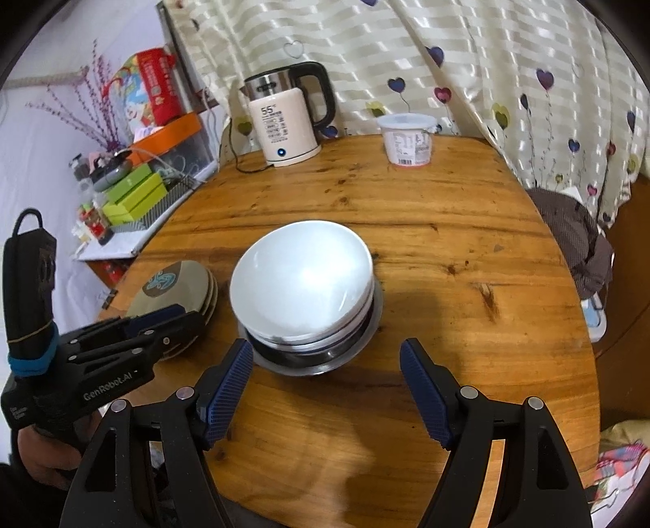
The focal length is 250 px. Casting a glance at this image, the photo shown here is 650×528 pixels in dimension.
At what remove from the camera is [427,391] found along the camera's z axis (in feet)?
0.259

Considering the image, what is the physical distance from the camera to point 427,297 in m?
0.234

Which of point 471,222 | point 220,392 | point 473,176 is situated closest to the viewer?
point 220,392

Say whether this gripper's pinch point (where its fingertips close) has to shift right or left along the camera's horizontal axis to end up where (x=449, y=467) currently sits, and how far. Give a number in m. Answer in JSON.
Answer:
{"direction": "right", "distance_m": 0.031}

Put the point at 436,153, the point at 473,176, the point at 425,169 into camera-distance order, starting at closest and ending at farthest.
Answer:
the point at 473,176, the point at 425,169, the point at 436,153

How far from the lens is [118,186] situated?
0.488m

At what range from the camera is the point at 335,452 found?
0.158m

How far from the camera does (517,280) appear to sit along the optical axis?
0.706 feet

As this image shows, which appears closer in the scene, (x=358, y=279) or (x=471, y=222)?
(x=358, y=279)

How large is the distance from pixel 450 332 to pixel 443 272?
74 mm

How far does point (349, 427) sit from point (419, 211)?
28.7cm

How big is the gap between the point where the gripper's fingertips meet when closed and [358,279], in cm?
6.3

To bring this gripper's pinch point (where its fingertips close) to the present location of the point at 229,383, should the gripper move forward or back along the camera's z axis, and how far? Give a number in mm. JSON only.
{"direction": "back", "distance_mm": 46}

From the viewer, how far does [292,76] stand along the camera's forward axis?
0.424m

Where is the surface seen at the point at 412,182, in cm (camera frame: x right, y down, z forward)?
(14.9, -15.7, 38.4)

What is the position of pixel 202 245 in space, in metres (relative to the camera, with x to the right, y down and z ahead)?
(-0.212, -0.053, 0.397)

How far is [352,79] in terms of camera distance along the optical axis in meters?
0.505

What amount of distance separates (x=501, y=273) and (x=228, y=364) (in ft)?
0.900

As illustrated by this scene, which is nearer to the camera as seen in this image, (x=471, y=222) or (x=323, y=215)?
(x=471, y=222)

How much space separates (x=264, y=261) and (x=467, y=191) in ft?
1.100

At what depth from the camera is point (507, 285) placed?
0.216m

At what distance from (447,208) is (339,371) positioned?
10.61 inches

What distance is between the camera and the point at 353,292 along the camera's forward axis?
173 millimetres

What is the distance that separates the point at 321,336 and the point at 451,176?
1.252 ft

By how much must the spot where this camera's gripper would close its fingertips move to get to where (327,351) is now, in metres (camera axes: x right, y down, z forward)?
(0.001, 0.016, 0.039)

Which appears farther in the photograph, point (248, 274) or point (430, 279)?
point (430, 279)

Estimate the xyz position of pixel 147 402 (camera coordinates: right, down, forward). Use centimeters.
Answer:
(-21.1, 15.1, 21.3)
